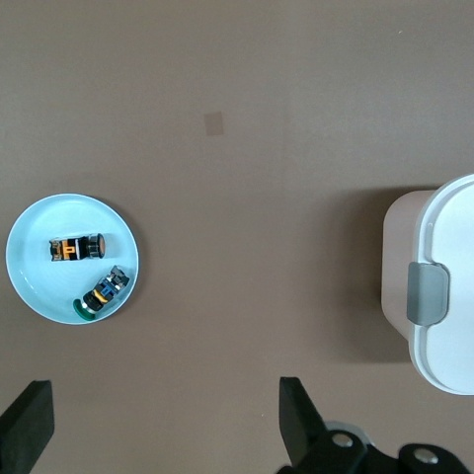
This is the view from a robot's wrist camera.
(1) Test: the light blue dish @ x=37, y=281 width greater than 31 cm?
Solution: no
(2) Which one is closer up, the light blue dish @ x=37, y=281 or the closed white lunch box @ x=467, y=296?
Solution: The closed white lunch box sits closer.
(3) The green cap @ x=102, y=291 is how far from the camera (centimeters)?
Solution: I'd estimate 51.6 cm.
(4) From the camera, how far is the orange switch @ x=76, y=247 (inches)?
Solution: Around 19.9 in.
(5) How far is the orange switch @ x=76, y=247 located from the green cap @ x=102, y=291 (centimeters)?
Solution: They're about 6.9 cm apart.
